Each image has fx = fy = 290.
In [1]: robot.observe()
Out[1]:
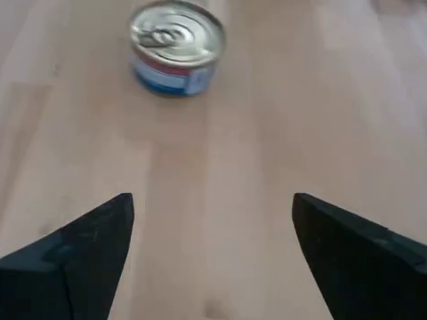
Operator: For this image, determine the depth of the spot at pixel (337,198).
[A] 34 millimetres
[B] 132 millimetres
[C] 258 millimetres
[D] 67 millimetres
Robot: [C] 258 millimetres
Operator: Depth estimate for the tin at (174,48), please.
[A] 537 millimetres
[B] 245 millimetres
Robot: [B] 245 millimetres
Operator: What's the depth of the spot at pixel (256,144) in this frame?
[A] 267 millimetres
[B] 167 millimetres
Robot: [A] 267 millimetres
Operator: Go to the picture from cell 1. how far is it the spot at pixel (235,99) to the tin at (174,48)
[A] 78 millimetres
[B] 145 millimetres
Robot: [A] 78 millimetres
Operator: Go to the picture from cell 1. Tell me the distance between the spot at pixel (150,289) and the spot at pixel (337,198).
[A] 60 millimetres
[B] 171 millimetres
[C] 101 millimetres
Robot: [B] 171 millimetres
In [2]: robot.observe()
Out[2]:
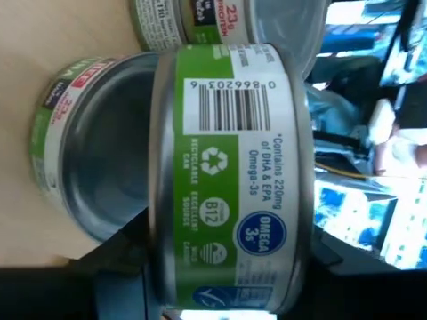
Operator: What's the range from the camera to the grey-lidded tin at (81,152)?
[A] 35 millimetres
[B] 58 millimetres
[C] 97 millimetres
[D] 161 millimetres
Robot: [C] 97 millimetres
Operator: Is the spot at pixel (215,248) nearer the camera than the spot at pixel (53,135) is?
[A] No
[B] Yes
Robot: [B] Yes
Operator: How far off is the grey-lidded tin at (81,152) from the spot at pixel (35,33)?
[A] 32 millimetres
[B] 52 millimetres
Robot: [B] 52 millimetres
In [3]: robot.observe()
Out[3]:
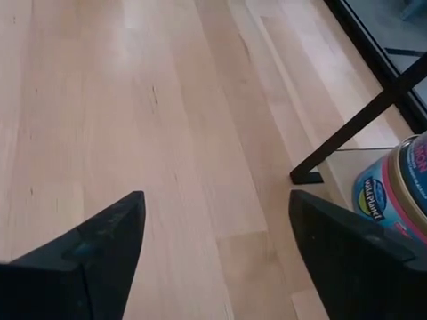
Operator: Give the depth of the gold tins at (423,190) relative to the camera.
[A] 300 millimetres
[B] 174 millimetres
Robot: [B] 174 millimetres
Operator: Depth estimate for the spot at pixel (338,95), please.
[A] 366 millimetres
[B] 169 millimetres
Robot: [A] 366 millimetres
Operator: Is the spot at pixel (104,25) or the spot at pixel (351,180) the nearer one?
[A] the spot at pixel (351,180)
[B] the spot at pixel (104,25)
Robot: [A] the spot at pixel (351,180)
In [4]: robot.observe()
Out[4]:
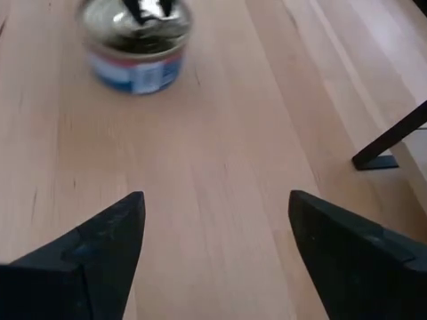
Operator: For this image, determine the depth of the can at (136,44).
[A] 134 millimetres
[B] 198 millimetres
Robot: [B] 198 millimetres
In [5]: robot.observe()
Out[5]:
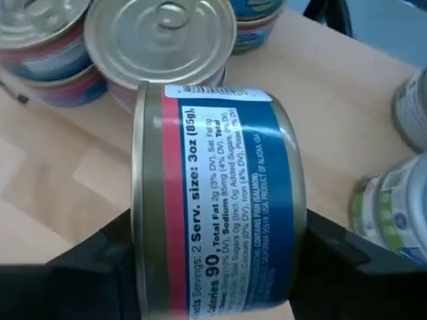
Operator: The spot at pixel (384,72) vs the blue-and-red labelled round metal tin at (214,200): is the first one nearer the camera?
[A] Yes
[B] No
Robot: [B] No
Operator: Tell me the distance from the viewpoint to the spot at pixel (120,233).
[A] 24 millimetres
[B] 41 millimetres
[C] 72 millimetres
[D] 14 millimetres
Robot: [C] 72 millimetres
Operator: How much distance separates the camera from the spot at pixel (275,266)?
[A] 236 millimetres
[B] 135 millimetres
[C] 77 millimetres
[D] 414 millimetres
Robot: [C] 77 millimetres
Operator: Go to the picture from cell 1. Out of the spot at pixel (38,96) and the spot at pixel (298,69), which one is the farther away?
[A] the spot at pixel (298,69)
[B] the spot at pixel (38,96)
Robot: [A] the spot at pixel (298,69)
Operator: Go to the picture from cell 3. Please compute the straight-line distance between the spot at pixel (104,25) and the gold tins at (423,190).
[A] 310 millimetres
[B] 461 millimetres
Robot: [A] 310 millimetres
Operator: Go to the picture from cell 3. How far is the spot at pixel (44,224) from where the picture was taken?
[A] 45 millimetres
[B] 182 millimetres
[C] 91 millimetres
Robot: [B] 182 millimetres
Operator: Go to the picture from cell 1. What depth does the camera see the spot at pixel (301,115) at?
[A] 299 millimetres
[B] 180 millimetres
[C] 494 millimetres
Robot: [A] 299 millimetres
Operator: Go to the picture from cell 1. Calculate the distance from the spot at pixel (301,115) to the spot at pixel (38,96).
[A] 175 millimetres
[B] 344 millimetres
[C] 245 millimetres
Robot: [C] 245 millimetres
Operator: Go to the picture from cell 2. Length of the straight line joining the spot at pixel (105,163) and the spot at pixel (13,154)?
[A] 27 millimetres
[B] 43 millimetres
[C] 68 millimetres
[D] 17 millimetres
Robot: [B] 43 millimetres
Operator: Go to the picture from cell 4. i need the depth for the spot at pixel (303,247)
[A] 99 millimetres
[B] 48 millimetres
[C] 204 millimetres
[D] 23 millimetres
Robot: [A] 99 millimetres
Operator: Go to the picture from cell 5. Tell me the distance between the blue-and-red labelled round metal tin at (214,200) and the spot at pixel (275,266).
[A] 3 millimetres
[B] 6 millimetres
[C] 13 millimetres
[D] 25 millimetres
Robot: [D] 25 millimetres
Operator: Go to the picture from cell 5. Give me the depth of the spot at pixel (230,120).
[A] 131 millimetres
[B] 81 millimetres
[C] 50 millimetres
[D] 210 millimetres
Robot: [B] 81 millimetres
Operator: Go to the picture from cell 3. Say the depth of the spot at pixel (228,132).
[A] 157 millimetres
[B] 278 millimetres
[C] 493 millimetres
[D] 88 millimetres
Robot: [B] 278 millimetres
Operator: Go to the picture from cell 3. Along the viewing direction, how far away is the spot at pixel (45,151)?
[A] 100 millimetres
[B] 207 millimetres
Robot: [B] 207 millimetres
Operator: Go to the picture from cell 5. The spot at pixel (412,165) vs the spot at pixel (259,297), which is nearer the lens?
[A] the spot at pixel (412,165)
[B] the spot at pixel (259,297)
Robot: [B] the spot at pixel (259,297)
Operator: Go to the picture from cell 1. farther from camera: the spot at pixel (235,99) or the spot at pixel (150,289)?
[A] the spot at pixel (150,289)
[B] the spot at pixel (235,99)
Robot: [B] the spot at pixel (235,99)
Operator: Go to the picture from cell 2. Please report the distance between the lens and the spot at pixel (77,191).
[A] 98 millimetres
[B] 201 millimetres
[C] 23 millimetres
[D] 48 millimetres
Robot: [A] 98 millimetres
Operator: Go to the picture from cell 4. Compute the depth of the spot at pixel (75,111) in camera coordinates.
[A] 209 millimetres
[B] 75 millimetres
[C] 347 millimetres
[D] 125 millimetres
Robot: [A] 209 millimetres
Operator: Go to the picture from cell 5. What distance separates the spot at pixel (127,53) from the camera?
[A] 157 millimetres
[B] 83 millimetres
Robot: [A] 157 millimetres
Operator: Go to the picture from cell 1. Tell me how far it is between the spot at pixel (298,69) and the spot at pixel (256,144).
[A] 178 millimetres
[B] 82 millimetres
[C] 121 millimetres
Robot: [C] 121 millimetres
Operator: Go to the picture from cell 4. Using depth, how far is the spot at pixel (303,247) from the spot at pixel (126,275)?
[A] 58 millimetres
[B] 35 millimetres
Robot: [A] 58 millimetres
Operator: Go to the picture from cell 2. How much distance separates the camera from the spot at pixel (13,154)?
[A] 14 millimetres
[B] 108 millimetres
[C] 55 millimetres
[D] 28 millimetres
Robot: [B] 108 millimetres
